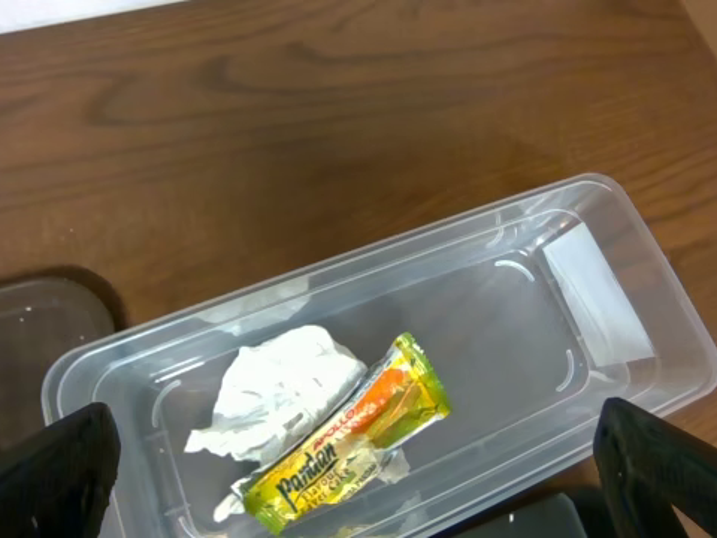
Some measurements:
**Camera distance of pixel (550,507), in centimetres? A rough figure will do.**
32

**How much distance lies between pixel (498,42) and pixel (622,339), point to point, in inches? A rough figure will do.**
11

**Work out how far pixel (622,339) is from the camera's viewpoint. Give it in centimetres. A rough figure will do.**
31

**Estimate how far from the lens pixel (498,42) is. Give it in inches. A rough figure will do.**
17

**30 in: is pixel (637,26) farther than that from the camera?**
no

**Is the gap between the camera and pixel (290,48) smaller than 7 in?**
no

